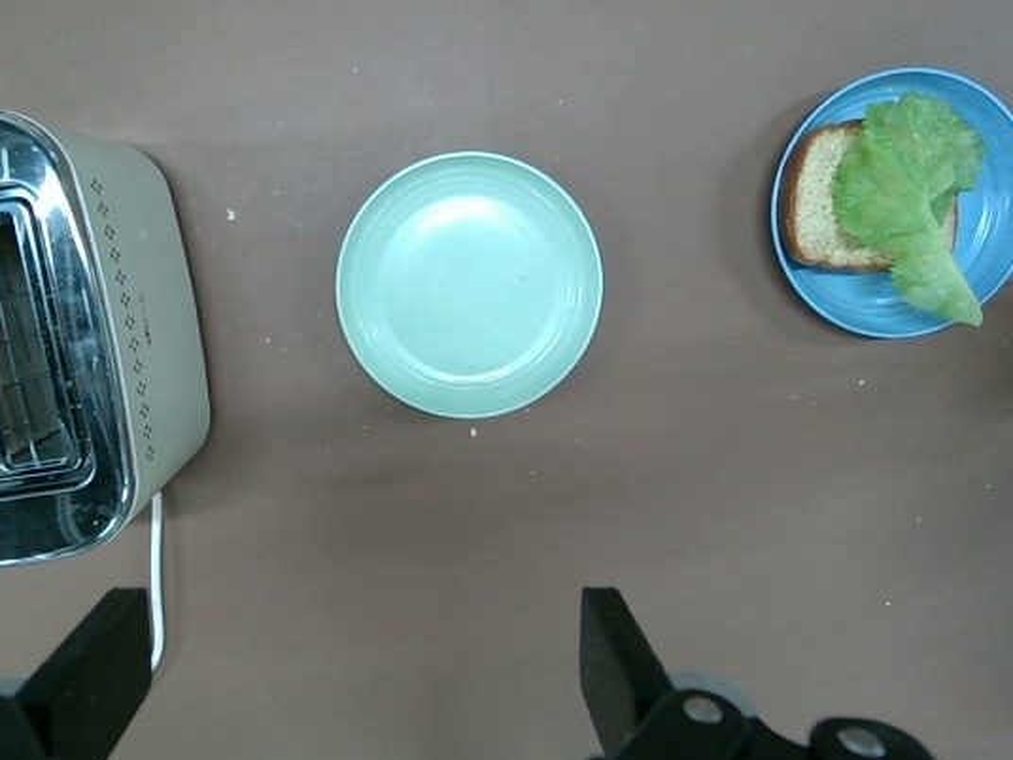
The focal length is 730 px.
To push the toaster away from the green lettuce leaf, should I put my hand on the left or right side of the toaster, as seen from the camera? Right.
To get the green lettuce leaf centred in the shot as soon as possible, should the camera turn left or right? Right.
